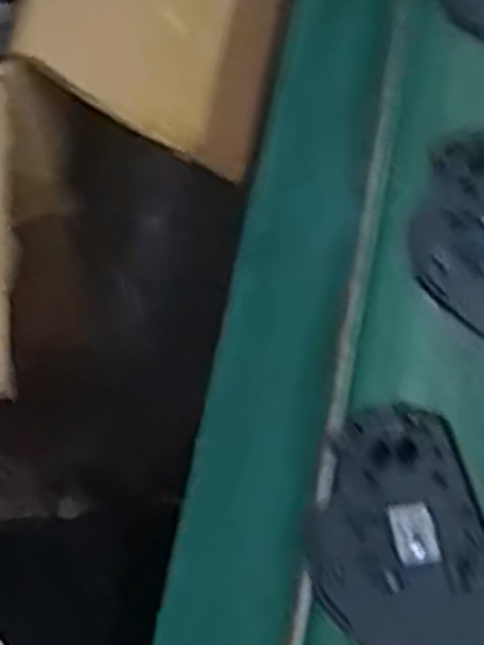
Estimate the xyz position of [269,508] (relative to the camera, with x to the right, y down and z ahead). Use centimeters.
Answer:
(1.1, 8.0, 44.8)

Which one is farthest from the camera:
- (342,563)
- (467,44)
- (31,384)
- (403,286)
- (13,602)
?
(31,384)

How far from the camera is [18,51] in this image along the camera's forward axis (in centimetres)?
47.6

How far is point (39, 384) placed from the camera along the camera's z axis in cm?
112.8

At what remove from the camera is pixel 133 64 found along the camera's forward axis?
52.2cm

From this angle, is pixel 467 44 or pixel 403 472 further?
pixel 467 44

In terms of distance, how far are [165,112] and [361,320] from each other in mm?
154

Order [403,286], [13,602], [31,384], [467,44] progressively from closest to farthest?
[403,286], [467,44], [13,602], [31,384]

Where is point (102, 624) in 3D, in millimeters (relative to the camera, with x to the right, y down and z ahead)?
(-86, 184, 628)

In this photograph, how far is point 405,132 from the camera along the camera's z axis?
0.520 metres

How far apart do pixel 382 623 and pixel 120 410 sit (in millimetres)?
724

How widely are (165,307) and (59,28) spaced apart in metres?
0.627

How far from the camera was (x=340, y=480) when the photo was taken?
0.453 meters

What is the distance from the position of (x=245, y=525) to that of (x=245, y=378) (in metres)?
0.066

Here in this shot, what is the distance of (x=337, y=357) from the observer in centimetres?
47.2

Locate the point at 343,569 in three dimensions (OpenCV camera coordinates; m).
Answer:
(0.042, 0.103, 0.442)

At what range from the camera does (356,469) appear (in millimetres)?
455

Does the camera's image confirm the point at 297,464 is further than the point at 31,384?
No

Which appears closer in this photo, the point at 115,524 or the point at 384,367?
the point at 384,367

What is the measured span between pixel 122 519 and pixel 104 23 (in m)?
0.317

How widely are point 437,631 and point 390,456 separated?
0.240 feet

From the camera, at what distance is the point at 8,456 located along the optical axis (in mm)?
1145

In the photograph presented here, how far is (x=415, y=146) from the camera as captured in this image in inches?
20.35
